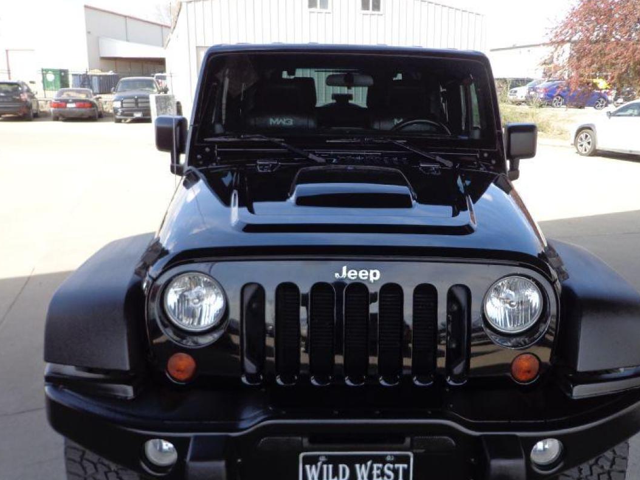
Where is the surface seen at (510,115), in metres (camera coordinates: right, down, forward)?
(5.88, -3.84, 21.01)

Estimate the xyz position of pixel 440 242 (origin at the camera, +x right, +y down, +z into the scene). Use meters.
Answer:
(0.39, 0.01, 2.20)

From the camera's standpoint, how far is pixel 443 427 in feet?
6.67

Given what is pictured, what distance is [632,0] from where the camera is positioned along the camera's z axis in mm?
18496

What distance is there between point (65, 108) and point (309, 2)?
9.72m

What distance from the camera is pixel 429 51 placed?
3.43 m

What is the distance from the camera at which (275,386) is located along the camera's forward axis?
2227mm

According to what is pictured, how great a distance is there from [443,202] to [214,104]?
140 cm

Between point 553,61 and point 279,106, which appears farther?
point 553,61

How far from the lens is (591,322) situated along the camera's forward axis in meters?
2.22

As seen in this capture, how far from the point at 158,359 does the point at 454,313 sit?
3.17 feet

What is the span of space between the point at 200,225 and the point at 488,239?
0.98 m

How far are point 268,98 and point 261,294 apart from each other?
153 cm

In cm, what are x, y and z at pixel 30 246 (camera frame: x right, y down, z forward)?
(-291, 6, 716)

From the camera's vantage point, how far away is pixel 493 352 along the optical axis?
220 centimetres

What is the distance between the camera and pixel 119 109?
81.9ft

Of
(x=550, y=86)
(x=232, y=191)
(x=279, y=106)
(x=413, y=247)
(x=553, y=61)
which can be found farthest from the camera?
(x=550, y=86)

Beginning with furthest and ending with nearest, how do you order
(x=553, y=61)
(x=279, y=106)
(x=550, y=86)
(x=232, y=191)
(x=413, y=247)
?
(x=550, y=86), (x=553, y=61), (x=279, y=106), (x=232, y=191), (x=413, y=247)

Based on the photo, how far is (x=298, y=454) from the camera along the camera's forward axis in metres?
2.08

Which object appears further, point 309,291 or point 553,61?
point 553,61

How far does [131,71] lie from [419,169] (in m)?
53.3

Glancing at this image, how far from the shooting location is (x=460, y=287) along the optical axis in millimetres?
2173

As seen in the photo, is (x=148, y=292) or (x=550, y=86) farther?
(x=550, y=86)
